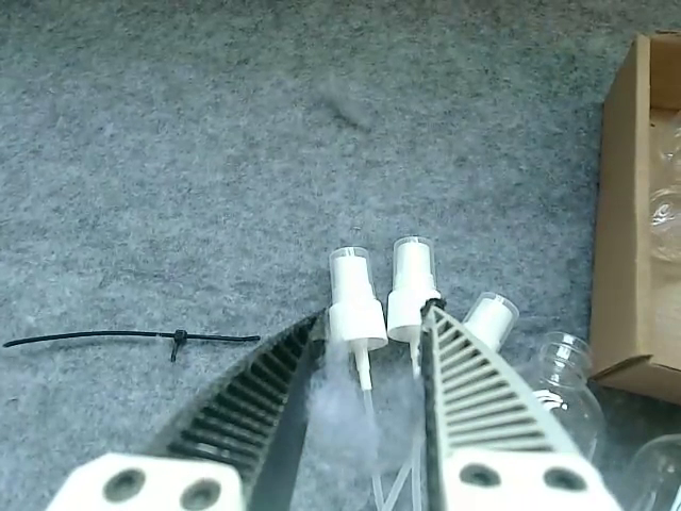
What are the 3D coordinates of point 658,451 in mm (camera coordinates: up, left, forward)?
(-74, -119, 179)

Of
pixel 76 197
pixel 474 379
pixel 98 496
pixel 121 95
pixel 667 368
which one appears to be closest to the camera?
pixel 98 496

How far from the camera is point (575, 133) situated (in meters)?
0.241

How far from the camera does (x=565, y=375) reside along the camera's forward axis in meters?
0.173

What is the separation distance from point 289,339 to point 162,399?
4.10 inches

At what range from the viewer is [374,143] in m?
0.246

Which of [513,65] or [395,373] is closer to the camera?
[395,373]

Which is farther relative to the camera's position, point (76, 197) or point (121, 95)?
point (121, 95)

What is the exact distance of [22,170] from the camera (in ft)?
0.828

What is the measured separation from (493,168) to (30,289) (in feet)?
0.742

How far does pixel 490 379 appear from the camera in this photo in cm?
10.1

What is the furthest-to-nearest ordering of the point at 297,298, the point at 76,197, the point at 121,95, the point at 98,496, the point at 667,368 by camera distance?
the point at 121,95 → the point at 76,197 → the point at 297,298 → the point at 667,368 → the point at 98,496

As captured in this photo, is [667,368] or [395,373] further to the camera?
[395,373]

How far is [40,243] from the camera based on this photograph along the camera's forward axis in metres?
0.234

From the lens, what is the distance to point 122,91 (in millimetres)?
272

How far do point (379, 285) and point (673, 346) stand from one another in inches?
4.74

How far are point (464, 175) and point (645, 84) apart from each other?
0.268 feet

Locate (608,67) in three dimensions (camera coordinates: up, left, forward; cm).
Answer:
(10.0, -14.4, 25.8)

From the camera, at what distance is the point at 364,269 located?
203mm

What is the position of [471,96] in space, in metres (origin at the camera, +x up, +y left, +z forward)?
(0.084, -0.070, 0.255)

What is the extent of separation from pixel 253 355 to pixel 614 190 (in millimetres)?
170

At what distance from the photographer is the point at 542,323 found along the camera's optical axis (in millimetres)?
202

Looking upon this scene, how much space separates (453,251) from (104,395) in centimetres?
16.2
